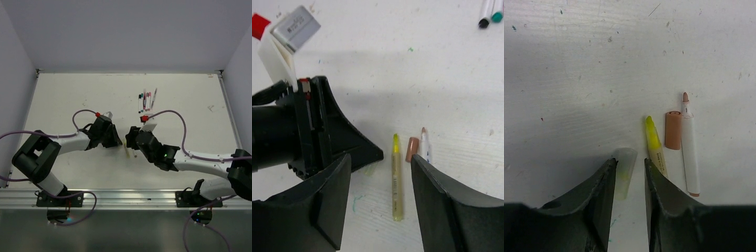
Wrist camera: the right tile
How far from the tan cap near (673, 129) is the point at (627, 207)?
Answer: Estimated: 3.0 in.
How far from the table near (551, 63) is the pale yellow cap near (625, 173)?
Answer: Estimated: 3.7 in.
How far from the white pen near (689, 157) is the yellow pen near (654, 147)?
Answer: Estimated: 1.7 in.
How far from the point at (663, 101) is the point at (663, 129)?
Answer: Estimated: 0.9 in.
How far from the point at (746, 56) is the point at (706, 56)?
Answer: Estimated: 2.2 in.
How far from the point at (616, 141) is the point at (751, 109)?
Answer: Estimated: 6.6 in.
